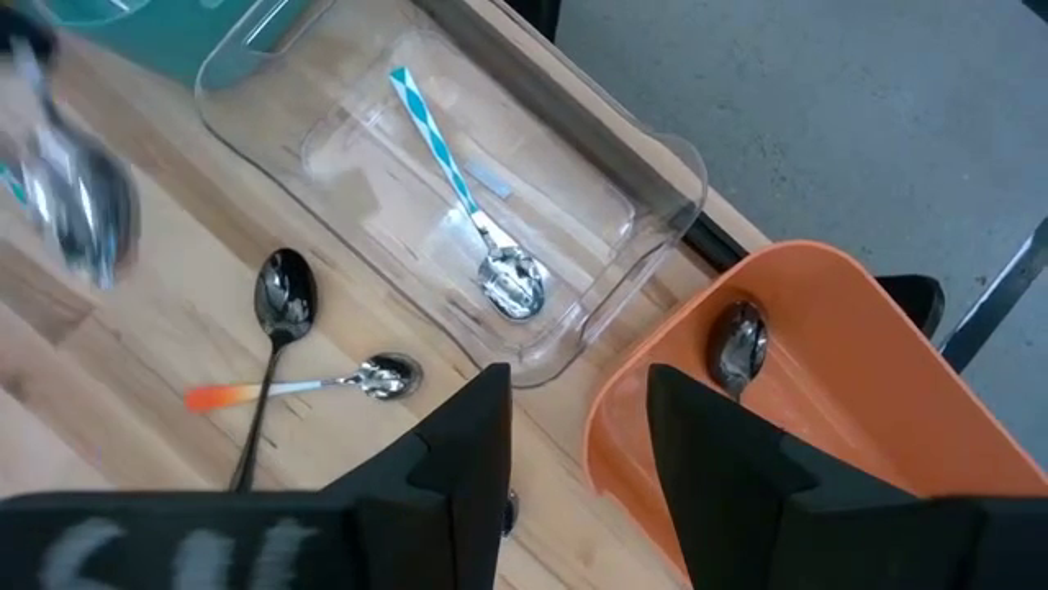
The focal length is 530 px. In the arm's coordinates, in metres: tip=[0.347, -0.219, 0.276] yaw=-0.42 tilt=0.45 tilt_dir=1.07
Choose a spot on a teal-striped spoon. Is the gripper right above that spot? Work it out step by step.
Teal-striped spoon: at (460, 189)
Where the gripper would land: (532, 358)
Gap right in the picture: about -0.052 m
Gap up in the picture: about 0.120 m
Picture right, in the arm's axes = (cos(yaw), sin(yaw)) = (cos(-0.42), sin(-0.42)) = (0.913, -0.408)
Picture up, in the arm's axes = (-sin(yaw), cos(yaw)) = (0.408, 0.913)
Move = gap right * picture right + gap up * picture up = -0.052 * (0.913, -0.408) + 0.120 * (0.408, 0.913) = (0.001, 0.131) m
Goal = tip + move = (0.347, -0.219) + (0.001, 0.131) = (0.348, -0.088) m
Distance to move = sqrt(0.001^2 + 0.131^2) = 0.131 m
Lined up (within 0.02 m)? 0.131 >= 0.02, so no
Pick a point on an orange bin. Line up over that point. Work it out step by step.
Orange bin: at (819, 412)
Where the gripper would land: (532, 358)
Gap right in the picture: about 0.213 m
Gap up in the picture: about -0.040 m
Picture right, in the arm's axes = (cos(yaw), sin(yaw)) = (cos(-0.42), sin(-0.42)) = (0.913, -0.408)
Picture up, in the arm's axes = (-sin(yaw), cos(yaw)) = (0.408, 0.913)
Move = gap right * picture right + gap up * picture up = 0.213 * (0.913, -0.408) + (-0.040) * (0.408, 0.913) = (0.178, -0.123) m
Goal = tip + move = (0.347, -0.219) + (0.178, -0.123) = (0.525, -0.342) m
Distance to move = sqrt(0.178^2 + (-0.123)^2) = 0.216 m
Lined up before the move (within 0.02 m)? 0.216 >= 0.02, so no
